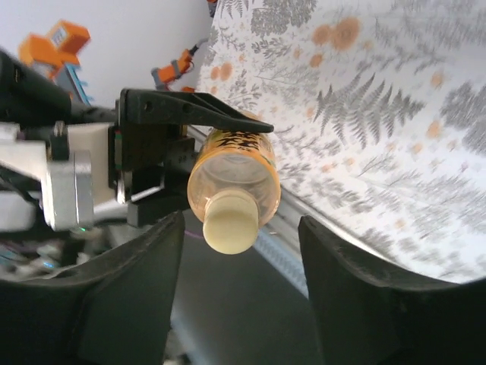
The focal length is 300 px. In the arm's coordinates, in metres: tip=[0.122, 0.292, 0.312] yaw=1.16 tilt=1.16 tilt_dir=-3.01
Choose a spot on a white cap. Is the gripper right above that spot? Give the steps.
White cap: at (230, 227)
Where the gripper would land: (254, 218)
Gap right in the image ≈ -0.011 m
Gap up in the image ≈ -0.006 m
Image right, in the arm's axes = (cos(yaw), sin(yaw)) = (cos(1.16), sin(1.16)) = (0.399, 0.917)
Image up, in the arm's axes = (-sin(yaw), cos(yaw)) = (-0.917, 0.399)
Move = gap right × image right + gap up × image up = -0.011 × (0.399, 0.917) + (-0.006) × (-0.917, 0.399) = (0.001, -0.012) m
Goal = tip + move = (0.122, 0.292) + (0.001, -0.012) = (0.123, 0.280) m
Length of the move = √(0.001² + (-0.012)²) = 0.012 m
Lined up (within 0.02 m)? 0.012 < 0.02, so yes
